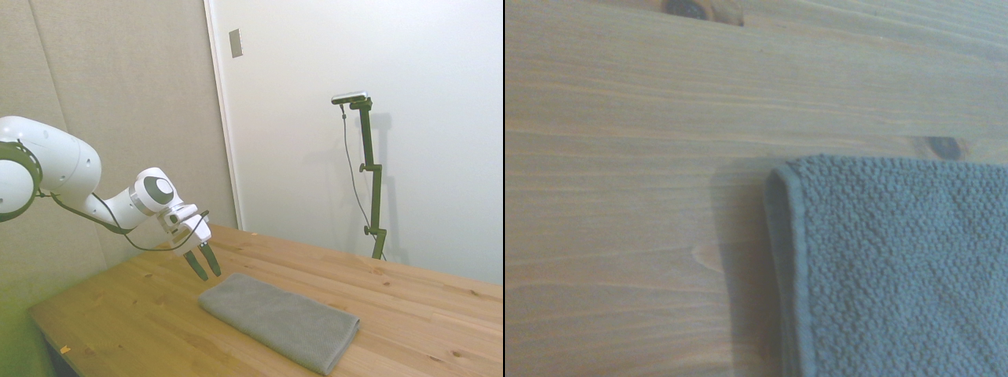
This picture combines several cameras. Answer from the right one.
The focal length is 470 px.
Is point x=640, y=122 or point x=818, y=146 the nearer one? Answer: Point x=640, y=122.
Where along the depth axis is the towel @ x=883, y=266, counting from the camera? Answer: Approx. 7.8 in.
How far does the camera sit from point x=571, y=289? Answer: Approx. 6.1 in.
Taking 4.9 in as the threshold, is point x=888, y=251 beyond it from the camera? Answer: Yes.
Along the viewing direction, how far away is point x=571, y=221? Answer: Approx. 6.3 in.
